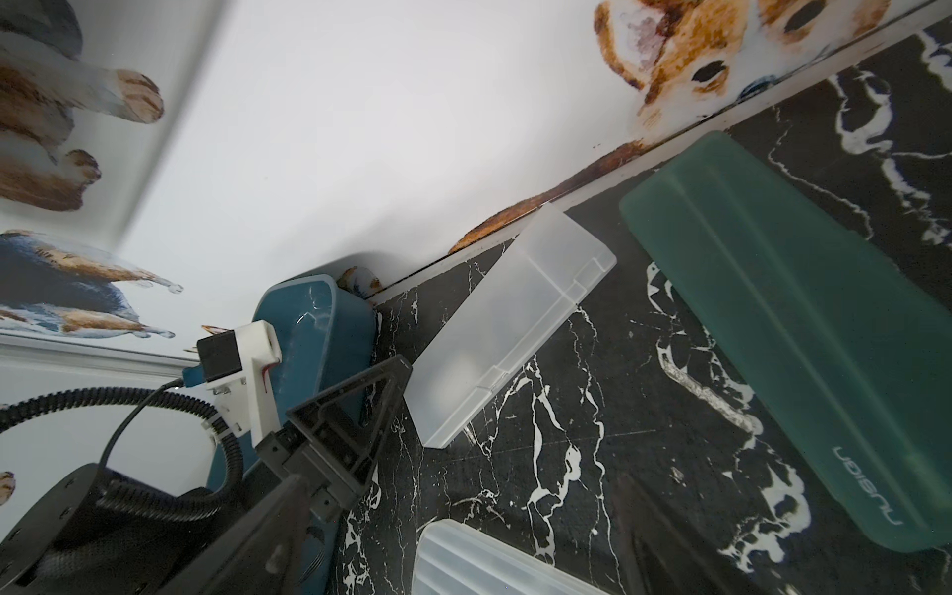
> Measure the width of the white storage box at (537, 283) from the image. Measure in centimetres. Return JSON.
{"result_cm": 7}
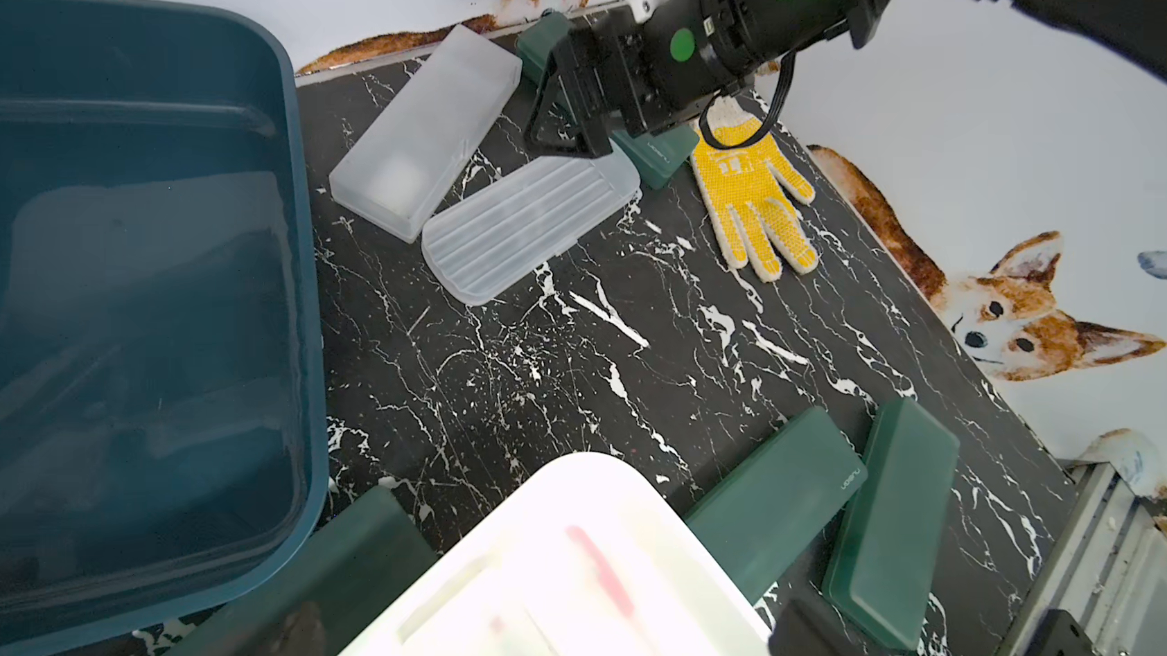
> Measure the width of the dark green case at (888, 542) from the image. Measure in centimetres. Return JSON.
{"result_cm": 8}
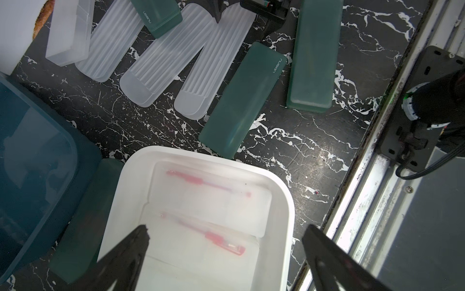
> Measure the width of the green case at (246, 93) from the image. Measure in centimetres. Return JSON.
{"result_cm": 7}
